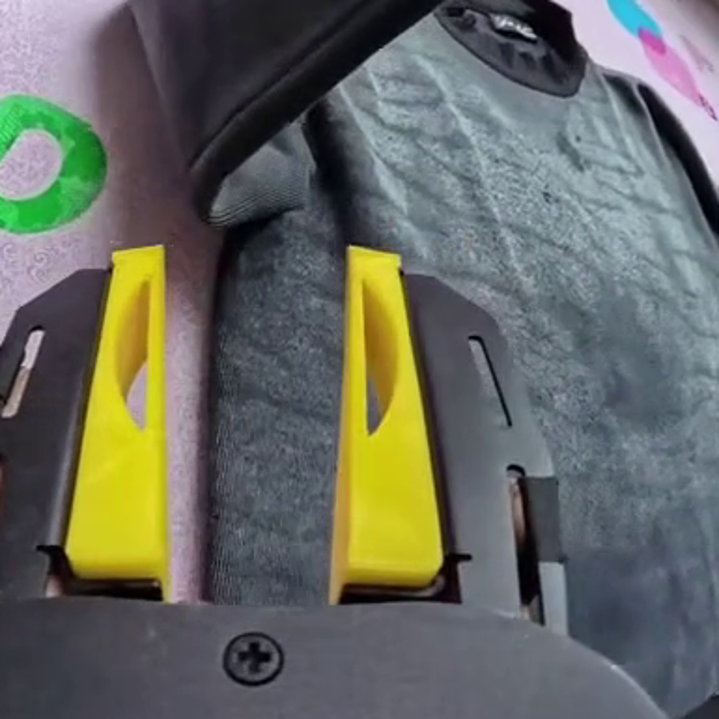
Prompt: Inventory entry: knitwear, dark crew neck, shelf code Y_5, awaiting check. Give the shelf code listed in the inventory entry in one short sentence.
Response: The shelf code is Y_5.

Prompt: What's the distance from my viewpoint to point (421, 682)? Answer in cm. Number only.
Response: 5.5

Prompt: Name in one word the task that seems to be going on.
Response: Folding

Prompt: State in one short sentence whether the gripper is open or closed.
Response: The gripper is open.

Prompt: Distance between point (28, 673) and the sweater seen at (548, 284) please
Answer in cm. Number only.
Response: 43.1

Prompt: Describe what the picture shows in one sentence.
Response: A gripper with two yellow fingers is held over a dark long-sleeved top spread on a light patterned surface with colourful printed shapes.

